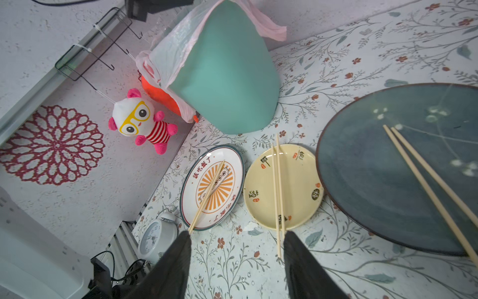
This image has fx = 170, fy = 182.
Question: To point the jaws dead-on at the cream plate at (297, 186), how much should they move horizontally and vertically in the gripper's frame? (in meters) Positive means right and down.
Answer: (+0.106, +0.105)

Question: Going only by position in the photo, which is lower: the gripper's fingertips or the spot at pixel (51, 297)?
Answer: the spot at pixel (51, 297)

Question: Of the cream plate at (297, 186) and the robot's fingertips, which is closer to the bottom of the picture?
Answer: the robot's fingertips

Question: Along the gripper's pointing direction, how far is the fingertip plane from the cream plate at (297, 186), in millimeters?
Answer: 177

